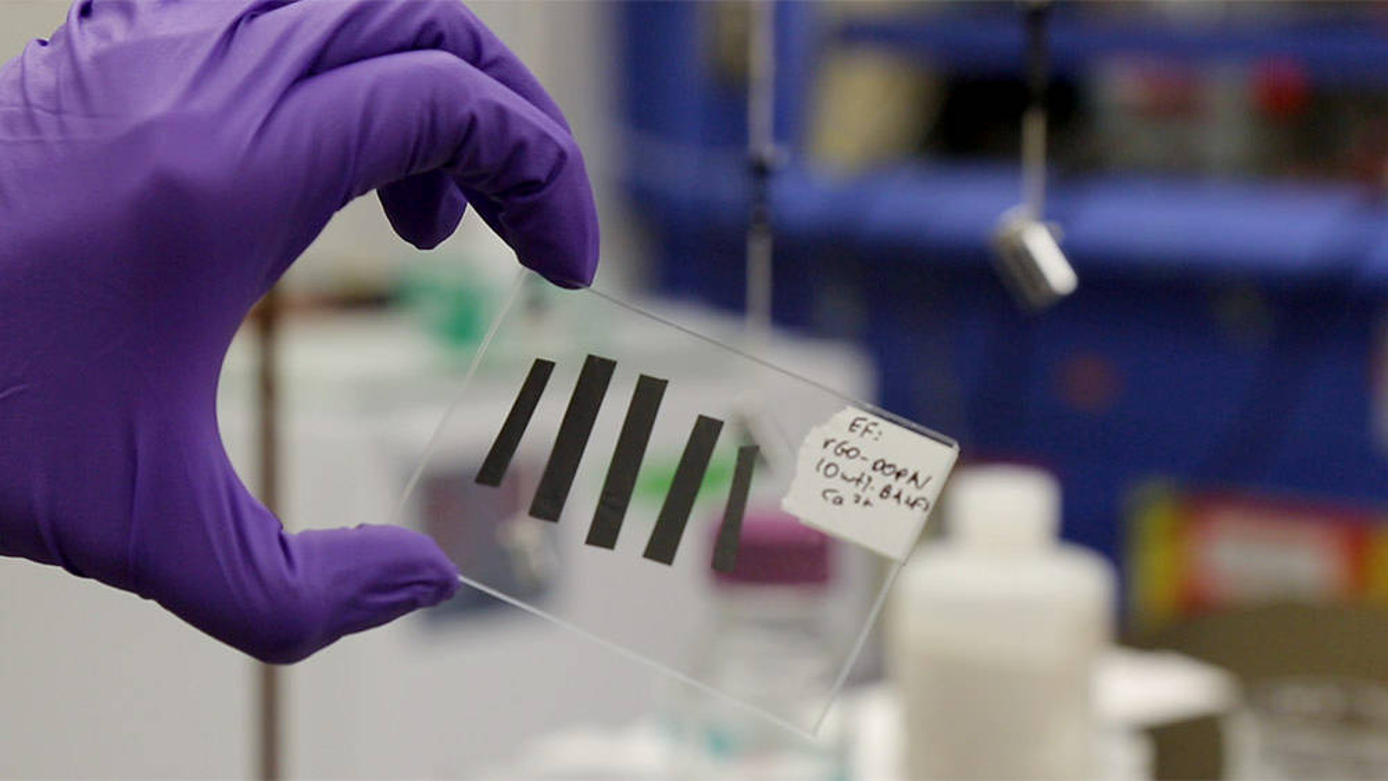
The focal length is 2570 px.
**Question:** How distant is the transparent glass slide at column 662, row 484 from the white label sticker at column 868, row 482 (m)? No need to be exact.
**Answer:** Just about 0.03 m.

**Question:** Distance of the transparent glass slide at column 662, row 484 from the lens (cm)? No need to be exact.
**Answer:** Maybe 42 cm.

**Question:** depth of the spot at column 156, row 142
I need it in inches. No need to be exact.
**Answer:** Roughly 15 in.

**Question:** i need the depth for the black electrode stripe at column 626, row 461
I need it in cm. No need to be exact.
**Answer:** About 42 cm from the camera.

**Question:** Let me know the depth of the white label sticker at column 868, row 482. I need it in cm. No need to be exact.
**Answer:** Its depth is about 42 cm.

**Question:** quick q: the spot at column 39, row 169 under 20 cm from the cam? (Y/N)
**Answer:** N

